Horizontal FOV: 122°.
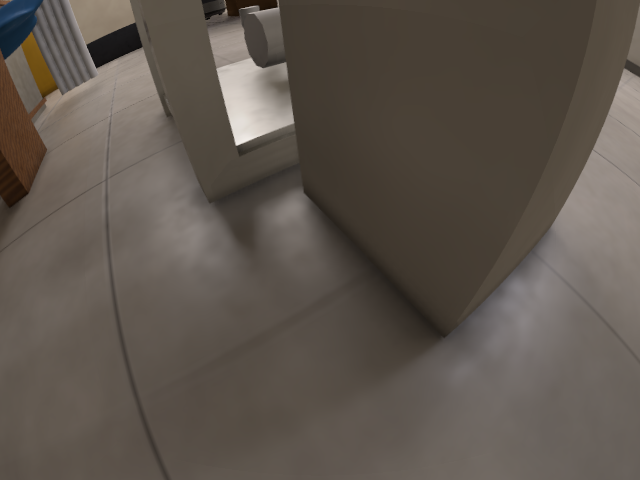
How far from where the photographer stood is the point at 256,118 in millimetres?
423

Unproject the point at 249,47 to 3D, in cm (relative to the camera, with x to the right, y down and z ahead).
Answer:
(-14.4, -39.3, 51.4)

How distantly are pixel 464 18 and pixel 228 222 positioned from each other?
33.3 cm

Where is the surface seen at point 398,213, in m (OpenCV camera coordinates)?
(0.062, -0.021, 0.230)

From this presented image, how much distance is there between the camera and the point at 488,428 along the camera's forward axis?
0.623 ft

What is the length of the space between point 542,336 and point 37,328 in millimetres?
616

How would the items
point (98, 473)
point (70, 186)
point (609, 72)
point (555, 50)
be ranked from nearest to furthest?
point (555, 50)
point (609, 72)
point (98, 473)
point (70, 186)

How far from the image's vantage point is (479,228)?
161 millimetres

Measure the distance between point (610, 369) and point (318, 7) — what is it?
1.453ft

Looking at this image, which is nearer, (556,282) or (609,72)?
(609,72)

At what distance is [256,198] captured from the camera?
0.394 m

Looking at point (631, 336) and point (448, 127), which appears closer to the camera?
point (448, 127)

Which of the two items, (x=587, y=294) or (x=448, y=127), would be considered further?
(x=587, y=294)

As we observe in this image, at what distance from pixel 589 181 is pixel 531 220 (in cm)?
43.1

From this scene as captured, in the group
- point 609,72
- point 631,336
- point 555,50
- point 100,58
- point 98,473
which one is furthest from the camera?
point 100,58

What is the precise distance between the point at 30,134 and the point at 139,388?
916mm

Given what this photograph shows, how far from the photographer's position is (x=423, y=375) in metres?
0.230

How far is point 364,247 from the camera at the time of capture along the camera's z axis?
1.025ft

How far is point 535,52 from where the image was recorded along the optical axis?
82mm

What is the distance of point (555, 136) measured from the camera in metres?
0.094

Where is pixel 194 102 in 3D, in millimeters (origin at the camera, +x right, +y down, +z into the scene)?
(-142, -155, 294)

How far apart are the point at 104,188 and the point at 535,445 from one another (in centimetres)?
71.5

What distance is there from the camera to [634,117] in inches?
25.30
